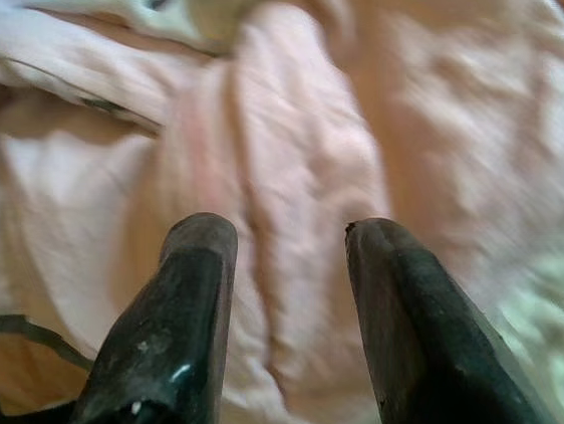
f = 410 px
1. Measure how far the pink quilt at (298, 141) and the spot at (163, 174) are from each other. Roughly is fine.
About 61 millimeters.
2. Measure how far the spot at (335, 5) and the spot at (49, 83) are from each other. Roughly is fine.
About 137 millimeters.
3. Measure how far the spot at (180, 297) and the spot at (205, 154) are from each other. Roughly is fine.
About 112 millimeters.
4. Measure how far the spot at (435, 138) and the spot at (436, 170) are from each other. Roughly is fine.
About 13 millimeters.
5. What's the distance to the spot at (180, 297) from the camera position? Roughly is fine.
About 62 millimeters.
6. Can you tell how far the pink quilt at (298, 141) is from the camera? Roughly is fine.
About 167 millimeters.
